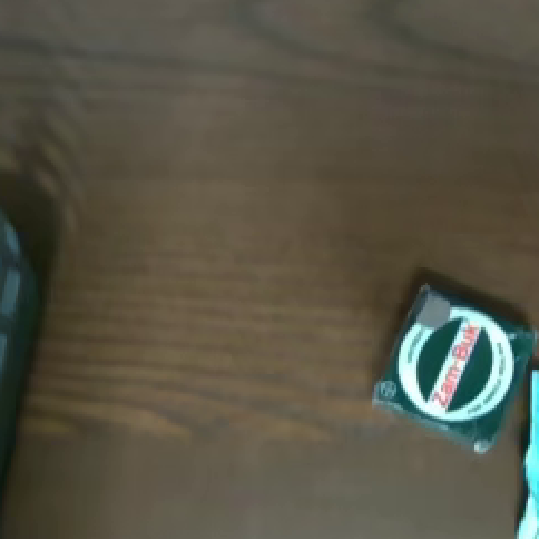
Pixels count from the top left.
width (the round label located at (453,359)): 0.055 metres.
